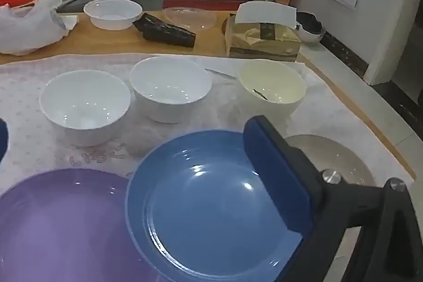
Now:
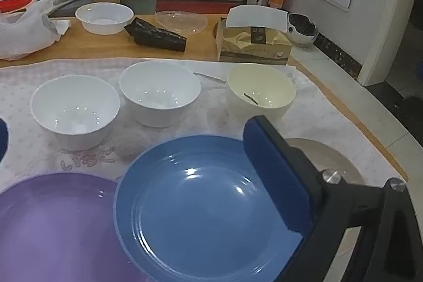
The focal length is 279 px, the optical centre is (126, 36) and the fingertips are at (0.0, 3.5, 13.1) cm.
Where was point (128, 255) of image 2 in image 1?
[140, 253]
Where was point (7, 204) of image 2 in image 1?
[15, 202]
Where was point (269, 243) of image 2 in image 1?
[280, 241]
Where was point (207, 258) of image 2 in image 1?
[218, 255]
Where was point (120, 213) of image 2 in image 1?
[131, 210]
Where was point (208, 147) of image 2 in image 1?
[220, 144]
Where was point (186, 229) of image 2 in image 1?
[197, 226]
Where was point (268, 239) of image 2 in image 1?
[279, 236]
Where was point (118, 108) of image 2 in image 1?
[129, 103]
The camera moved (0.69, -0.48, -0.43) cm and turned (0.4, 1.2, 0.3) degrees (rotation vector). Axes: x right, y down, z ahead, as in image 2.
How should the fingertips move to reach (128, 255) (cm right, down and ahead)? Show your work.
In image 1: (140, 253)
Lens distortion: too large to triangulate
Depth ≈ 17.7 cm
Right of the camera ≈ 0.2 cm
Down from the camera ≈ 18.1 cm
From the fingertips = (right, down, depth) − fingertips = (0.2, 18.1, 17.7) − (0.0, 3.5, 13.1) = (0.2, 14.6, 4.6) cm
Between the fingers? no
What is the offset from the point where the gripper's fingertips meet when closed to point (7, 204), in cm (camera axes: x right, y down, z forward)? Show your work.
In image 1: (15, 202)
Lens distortion: too large to triangulate
Depth ≈ 24.5 cm
Right of the camera ≈ -12.9 cm
Down from the camera ≈ 18.5 cm
From the fingertips = (right, down, depth) − fingertips = (-12.9, 18.5, 24.5) − (0.0, 3.5, 13.1) = (-12.9, 15.0, 11.4) cm
Between the fingers? no
